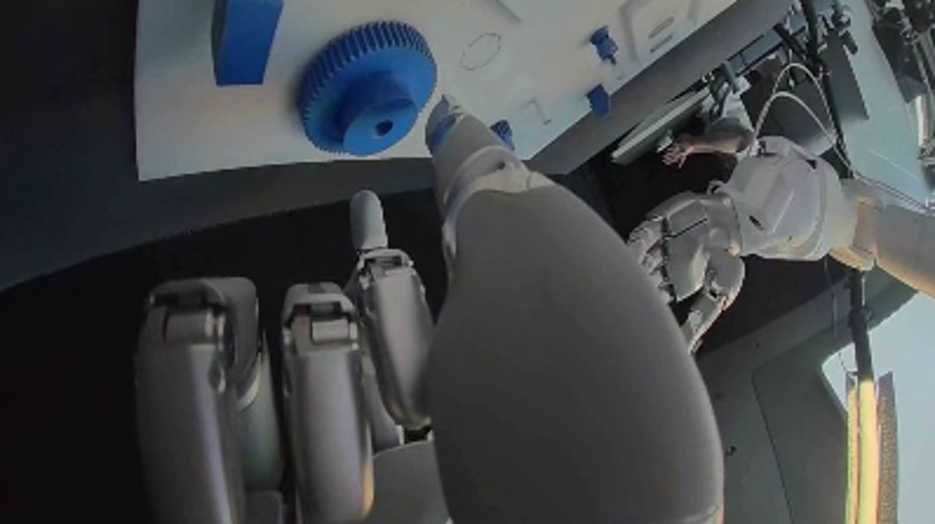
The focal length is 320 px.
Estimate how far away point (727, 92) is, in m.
1.017
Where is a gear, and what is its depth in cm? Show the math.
Pixel: (362, 85)
Edges: (312, 143), (420, 35)
Size in the image = √((420 − 312)² + (143 − 35)²) = 153 px
True size ≈ 5.7 cm
Distance = focal length × true size ÷ size in the image = 320 × 5.7 ÷ 153 = 11.9 cm
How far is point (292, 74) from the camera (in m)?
0.105
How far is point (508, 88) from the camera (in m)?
0.211
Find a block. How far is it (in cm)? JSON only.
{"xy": [247, 3], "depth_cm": 5.0}
